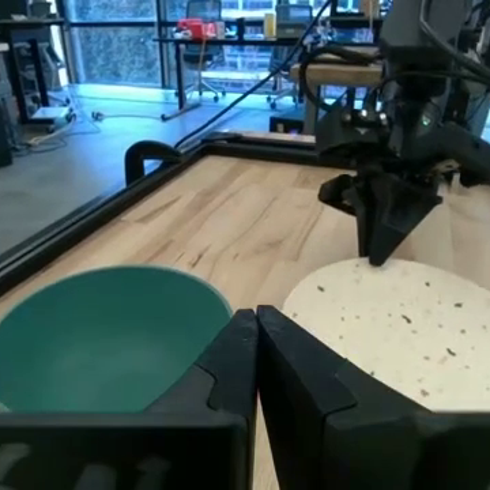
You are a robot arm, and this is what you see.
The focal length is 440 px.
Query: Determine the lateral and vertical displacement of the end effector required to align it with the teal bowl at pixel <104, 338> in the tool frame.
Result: Left: 9.0 centimeters; down: 11.6 centimeters.
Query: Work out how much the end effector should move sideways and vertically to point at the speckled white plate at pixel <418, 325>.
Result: Right: 15.5 centimeters; down: 12.3 centimeters.
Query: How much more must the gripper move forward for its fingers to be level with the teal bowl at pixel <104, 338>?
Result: Around 18.5 centimeters.
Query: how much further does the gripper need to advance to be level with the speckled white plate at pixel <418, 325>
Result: Around 21.5 centimeters.
